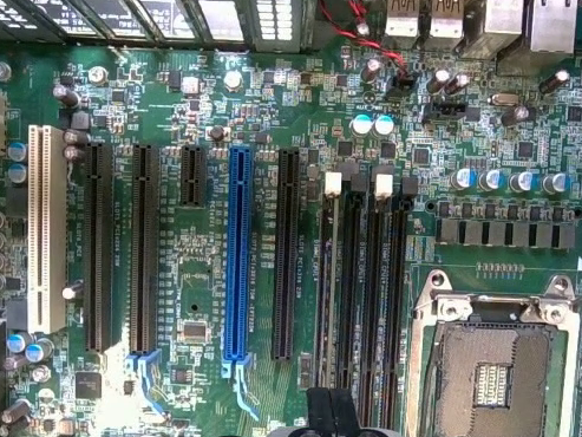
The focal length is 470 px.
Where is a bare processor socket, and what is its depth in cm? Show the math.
Location: (495, 373)
Edges: (407, 365), (576, 375)
Apparent span = sqrt((576 - 407)**2 + (375 - 365)**2) = 169 px
Real span ~ 7.8 cm
Depth = focal length * real span / apparent span = 470 * 7.8 / 169 = 21.7 cm
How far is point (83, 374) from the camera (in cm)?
20.7
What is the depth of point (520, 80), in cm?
20.0
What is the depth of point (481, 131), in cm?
20.2
